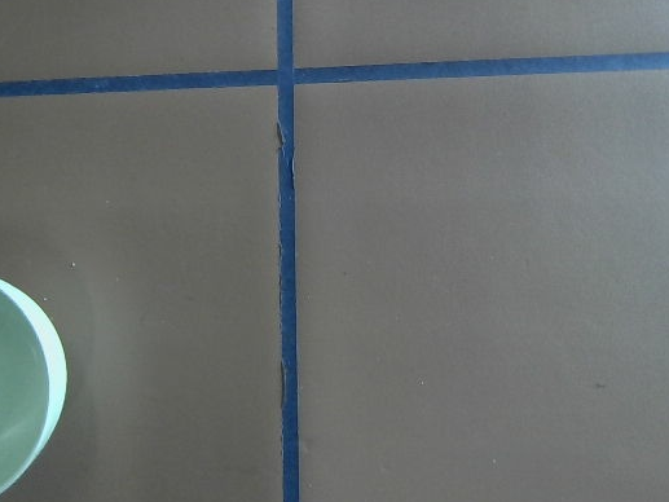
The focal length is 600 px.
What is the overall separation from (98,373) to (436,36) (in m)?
0.301

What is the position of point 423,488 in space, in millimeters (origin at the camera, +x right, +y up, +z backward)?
(54, -144, -369)

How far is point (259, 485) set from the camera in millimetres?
375

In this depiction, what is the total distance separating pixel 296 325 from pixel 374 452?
0.090 m

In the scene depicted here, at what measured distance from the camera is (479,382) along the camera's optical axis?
1.207 feet

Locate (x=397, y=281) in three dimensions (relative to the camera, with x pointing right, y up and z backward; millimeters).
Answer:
(39, -19, -371)

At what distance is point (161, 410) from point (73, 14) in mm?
262

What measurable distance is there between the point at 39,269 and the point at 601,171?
358mm

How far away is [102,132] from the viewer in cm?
38.2

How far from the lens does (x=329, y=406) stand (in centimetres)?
37.3

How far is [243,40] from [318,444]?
0.846ft

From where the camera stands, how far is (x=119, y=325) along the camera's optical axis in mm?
382

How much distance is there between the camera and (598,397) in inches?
14.31

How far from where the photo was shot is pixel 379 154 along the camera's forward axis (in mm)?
371

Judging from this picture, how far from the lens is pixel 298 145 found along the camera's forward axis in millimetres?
374

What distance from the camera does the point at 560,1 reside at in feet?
1.196

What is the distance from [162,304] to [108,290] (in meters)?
0.037

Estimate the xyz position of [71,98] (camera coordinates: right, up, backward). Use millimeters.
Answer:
(-171, 99, -383)
